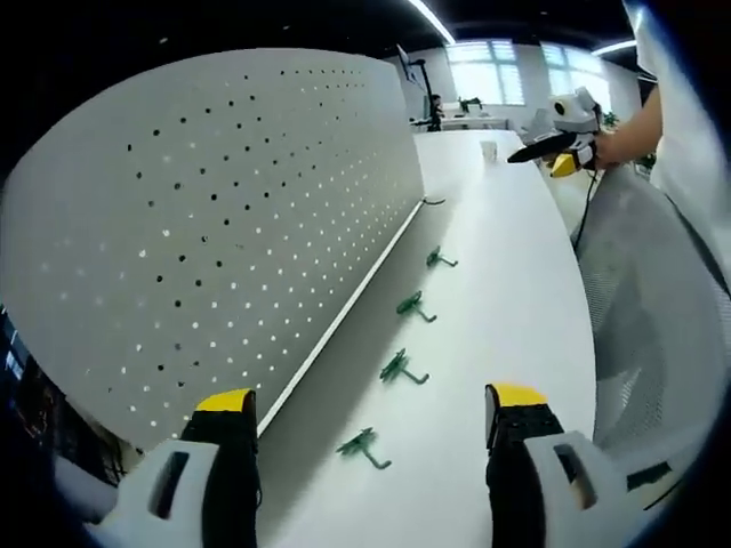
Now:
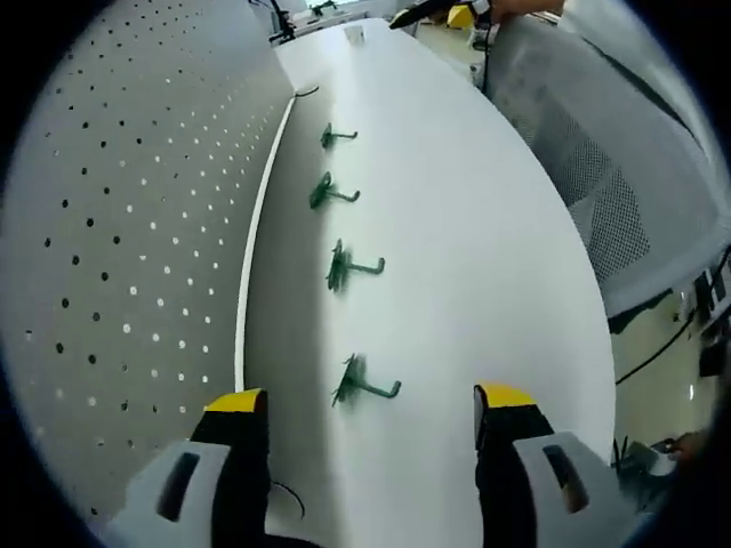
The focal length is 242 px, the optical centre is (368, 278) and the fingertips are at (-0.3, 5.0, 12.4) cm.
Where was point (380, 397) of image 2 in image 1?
[372, 464]
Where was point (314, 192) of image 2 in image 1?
[403, 302]
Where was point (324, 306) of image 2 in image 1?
[370, 390]
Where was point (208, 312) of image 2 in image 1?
[275, 363]
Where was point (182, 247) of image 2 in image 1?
[268, 295]
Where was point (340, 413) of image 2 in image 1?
[339, 459]
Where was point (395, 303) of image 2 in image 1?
[421, 410]
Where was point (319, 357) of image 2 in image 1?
[346, 419]
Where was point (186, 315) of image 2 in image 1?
[259, 358]
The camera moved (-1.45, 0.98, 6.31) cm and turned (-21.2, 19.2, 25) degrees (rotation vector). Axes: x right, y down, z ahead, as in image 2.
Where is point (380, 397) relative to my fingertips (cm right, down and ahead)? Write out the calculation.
In image 1: (372, 464)
Lens distortion: too large to triangulate
Depth ≈ 17.1 cm
Right of the camera ≈ 0.9 cm
Down from the camera ≈ 9.2 cm
Offset = (right, down, depth) - fingertips = (0.9, 9.2, 17.1) - (-0.3, 5.0, 12.4) = (1.2, 4.2, 4.7) cm
Between the fingers? no
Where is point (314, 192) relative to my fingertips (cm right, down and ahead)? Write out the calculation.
In image 1: (403, 302)
Lens distortion: too large to triangulate
Depth ≈ 24.2 cm
Right of the camera ≈ -5.8 cm
Down from the camera ≈ -9.2 cm
Offset = (right, down, depth) - fingertips = (-5.8, -9.2, 24.2) - (-0.3, 5.0, 12.4) = (-5.5, -14.2, 11.8) cm
Between the fingers? no
